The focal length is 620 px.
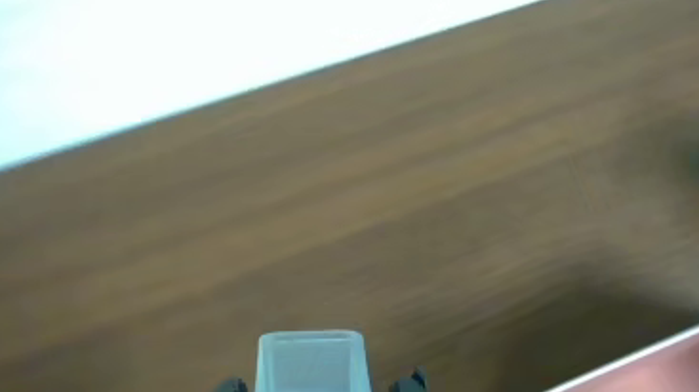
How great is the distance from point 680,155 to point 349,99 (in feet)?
0.82

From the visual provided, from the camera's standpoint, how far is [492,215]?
434mm

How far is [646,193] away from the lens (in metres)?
0.45

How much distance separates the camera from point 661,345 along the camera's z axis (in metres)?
0.30

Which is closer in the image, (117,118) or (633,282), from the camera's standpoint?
(633,282)

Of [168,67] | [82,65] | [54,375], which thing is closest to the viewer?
[54,375]

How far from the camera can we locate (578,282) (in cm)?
41.0

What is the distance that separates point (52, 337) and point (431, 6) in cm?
36.9

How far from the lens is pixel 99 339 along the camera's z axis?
0.39 metres

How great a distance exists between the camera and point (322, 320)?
1.294 ft

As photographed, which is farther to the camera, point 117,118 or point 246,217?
point 117,118

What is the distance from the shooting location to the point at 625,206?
17.32 inches

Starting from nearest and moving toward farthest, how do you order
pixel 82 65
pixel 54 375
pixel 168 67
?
pixel 54 375, pixel 82 65, pixel 168 67

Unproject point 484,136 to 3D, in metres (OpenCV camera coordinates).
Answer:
(0.101, -0.045, 0.470)

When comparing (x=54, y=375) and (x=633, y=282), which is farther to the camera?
(x=633, y=282)

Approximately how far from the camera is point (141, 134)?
0.47 meters

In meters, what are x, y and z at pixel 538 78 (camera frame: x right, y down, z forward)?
(0.150, -0.094, 0.499)

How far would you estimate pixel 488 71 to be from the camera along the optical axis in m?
0.50

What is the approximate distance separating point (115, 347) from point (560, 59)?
400 millimetres

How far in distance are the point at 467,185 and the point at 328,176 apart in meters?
0.10

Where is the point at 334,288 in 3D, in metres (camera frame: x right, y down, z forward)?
(-0.010, 0.060, 0.406)

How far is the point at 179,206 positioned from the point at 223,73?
0.355 feet

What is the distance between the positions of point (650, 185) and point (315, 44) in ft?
0.88
